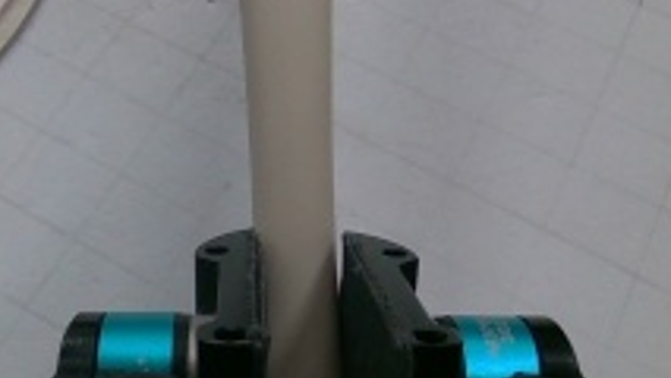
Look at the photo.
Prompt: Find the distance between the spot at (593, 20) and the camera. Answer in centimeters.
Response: 20.6

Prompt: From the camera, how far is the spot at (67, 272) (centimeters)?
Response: 15.1

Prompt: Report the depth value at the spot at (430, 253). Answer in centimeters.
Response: 16.7

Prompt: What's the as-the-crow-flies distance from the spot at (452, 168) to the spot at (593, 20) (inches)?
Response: 2.5

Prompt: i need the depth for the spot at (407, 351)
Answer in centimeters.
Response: 7.4

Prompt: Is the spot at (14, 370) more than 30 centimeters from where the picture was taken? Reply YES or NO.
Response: NO

